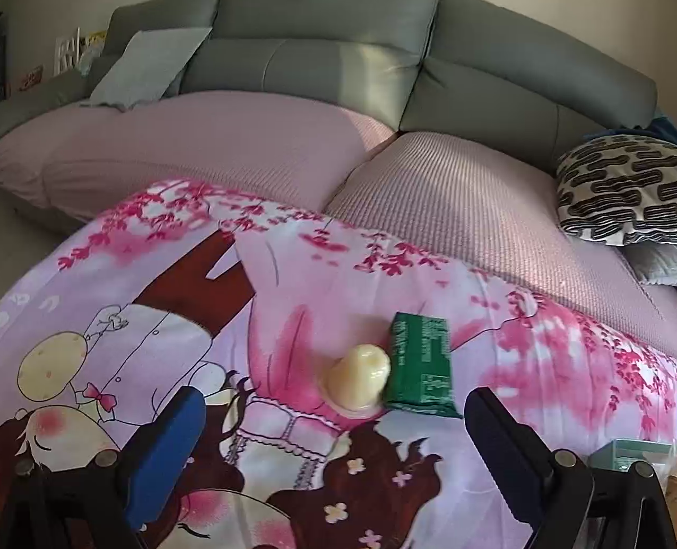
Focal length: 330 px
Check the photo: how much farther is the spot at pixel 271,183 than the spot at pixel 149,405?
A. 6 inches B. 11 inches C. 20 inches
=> B.
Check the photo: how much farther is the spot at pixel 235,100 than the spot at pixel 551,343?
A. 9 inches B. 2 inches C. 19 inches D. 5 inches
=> C.
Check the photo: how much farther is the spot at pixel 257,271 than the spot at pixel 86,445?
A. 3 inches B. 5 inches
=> B.
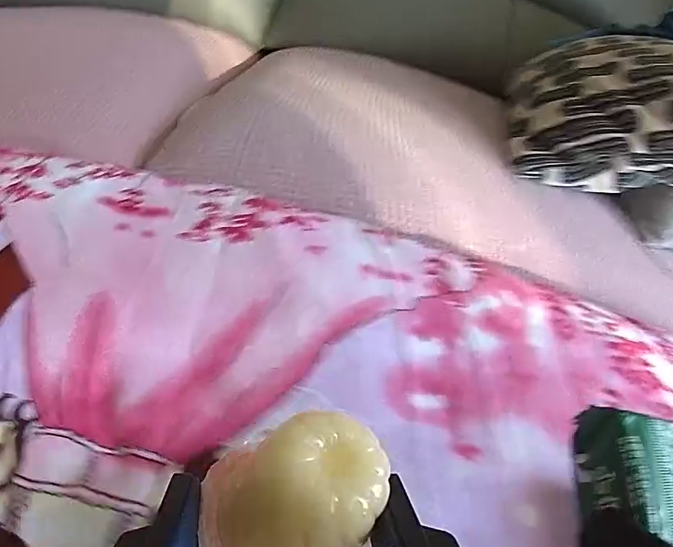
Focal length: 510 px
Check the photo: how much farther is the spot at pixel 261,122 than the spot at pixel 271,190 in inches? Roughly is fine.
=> 3 inches
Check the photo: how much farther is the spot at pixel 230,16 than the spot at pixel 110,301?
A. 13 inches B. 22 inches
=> B.
